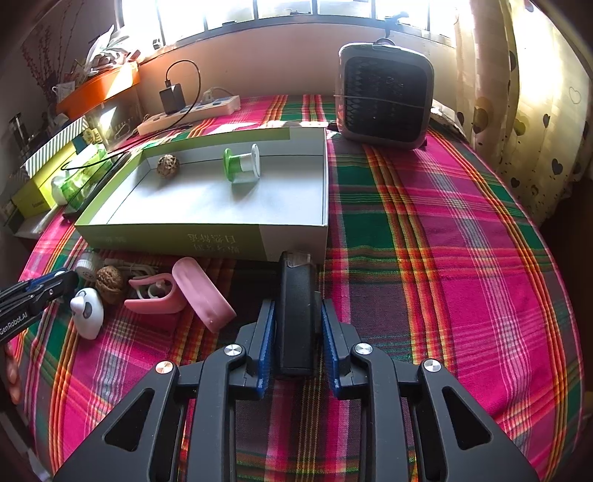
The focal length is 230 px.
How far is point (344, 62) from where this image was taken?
0.610ft

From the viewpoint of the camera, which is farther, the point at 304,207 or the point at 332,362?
the point at 304,207

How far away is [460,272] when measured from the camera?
0.444 feet

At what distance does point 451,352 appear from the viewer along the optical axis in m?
0.103

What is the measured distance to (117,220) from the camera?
196mm

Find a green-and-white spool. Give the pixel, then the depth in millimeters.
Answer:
[241, 163], 195 millimeters

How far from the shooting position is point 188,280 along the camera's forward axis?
0.391 ft

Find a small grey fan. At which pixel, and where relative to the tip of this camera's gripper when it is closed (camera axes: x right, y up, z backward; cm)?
(384,98), offset (9.7, 20.3, -6.9)

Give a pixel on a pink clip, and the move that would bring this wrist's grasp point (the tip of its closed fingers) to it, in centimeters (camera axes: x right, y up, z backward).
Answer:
[178, 293], offset (-7.1, 1.0, 0.7)

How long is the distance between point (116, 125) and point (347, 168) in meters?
0.623

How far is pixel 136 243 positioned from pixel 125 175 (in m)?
0.132

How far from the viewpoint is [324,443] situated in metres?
0.081

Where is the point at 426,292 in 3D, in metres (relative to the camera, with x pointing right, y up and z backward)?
(0.085, -0.028, -0.129)

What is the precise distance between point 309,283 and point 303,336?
29 mm

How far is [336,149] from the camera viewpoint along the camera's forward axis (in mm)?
248

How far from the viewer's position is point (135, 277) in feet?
0.434

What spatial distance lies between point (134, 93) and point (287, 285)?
0.717 m

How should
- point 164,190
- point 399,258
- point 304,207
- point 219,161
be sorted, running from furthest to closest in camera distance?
1. point 219,161
2. point 164,190
3. point 304,207
4. point 399,258

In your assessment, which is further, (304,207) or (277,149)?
(277,149)

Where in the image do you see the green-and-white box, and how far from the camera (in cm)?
(208, 237), 13.6 cm

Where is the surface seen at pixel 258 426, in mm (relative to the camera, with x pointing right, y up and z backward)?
(-19, -89, -89)

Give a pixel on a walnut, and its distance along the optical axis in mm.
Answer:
(168, 166), 217 mm
